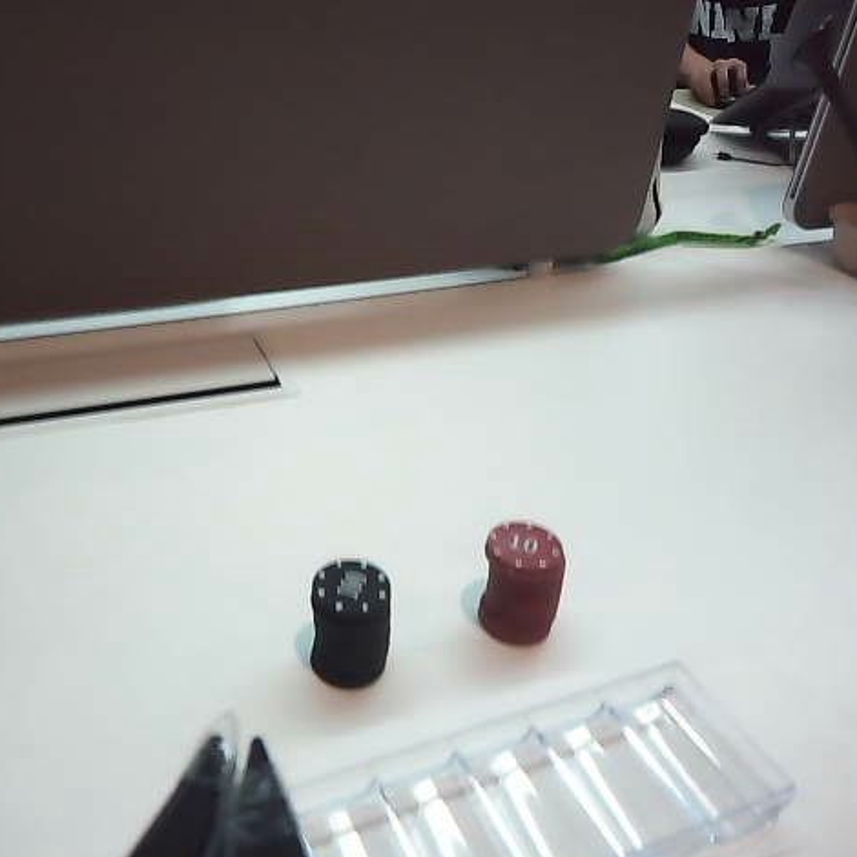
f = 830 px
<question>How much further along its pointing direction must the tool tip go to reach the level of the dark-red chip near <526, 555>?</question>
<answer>11.0 inches from the fingertips.</answer>
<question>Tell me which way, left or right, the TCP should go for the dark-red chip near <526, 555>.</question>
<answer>Should be right.</answer>
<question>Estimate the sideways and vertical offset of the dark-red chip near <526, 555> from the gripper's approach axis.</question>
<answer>Move 4.6 inches to the right and 7.0 inches down.</answer>
